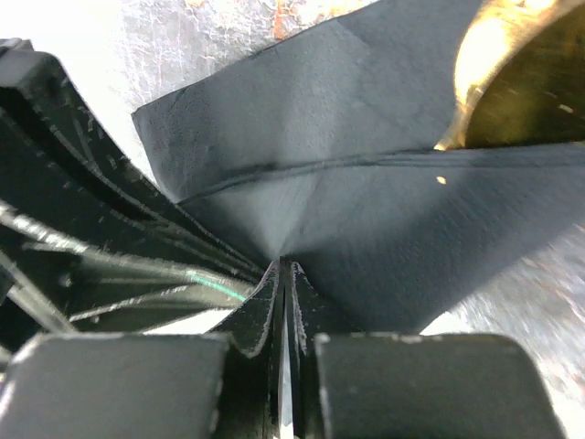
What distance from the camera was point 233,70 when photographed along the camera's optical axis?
129 mm

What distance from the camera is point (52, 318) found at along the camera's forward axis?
0.126m

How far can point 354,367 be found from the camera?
0.032m

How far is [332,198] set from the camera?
122mm

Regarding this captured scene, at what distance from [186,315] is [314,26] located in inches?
4.89

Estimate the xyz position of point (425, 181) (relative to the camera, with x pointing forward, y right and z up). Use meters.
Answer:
(0.100, 0.038, 0.011)

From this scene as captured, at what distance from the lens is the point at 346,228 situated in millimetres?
123

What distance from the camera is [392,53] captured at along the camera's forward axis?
0.308 feet

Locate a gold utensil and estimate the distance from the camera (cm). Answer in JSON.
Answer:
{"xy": [515, 82], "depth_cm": 7.8}

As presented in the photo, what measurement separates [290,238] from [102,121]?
140 millimetres

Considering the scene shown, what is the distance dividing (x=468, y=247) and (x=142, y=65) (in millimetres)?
153

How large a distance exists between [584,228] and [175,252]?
12.0cm

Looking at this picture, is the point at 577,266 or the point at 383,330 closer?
the point at 577,266

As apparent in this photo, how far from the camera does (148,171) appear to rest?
0.196 meters

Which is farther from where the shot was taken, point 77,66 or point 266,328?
point 77,66

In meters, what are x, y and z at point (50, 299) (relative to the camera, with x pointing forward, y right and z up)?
(0.120, -0.081, -0.027)

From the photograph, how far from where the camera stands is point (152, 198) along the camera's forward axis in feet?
0.431
